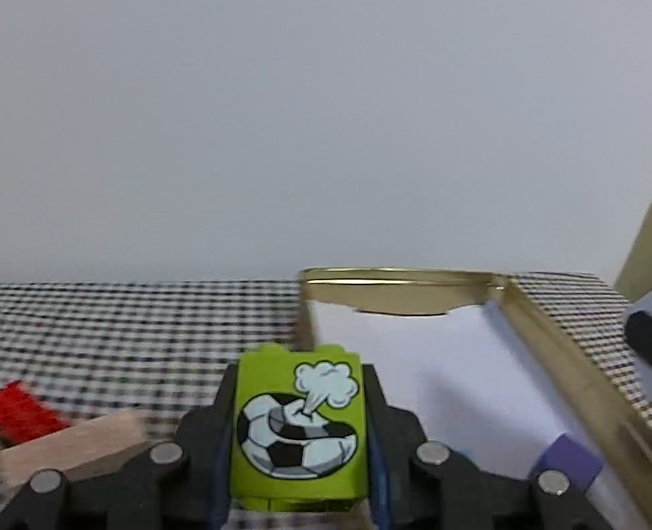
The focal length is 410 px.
### How far into the scene is the point at (502, 244), counting from the camera?
Approx. 47.0 centimetres.

### Please tell me the depth of the point at (307, 412) as seen from the camera.
Approx. 10.1 centimetres.

### Estimate depth: the point at (355, 459).
Approx. 9.2 centimetres.

### Q: distance between the point at (434, 150) and the point at (355, 459)?
Approx. 35.1 centimetres.

### Range to the point at (343, 151)?
Approx. 36.5 centimetres.

### Depth check: which is nearer the camera, the point at (506, 408) or the point at (144, 229)?
The point at (506, 408).

### how far is it the point at (502, 244) to the point at (307, 412)
Approx. 43.4 centimetres.

### Compute the depth of the point at (434, 150) in camera coordinates.
Approx. 38.7 centimetres.

